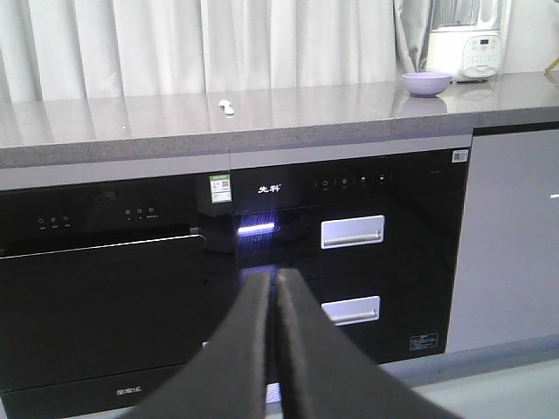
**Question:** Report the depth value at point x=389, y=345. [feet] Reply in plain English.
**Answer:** Estimated at 4.1 feet.

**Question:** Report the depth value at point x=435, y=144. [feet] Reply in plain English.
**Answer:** Estimated at 3.4 feet.

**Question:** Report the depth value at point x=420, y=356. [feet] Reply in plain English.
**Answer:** Estimated at 4.2 feet.

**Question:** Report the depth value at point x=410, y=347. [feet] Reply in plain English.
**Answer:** Estimated at 4.1 feet.

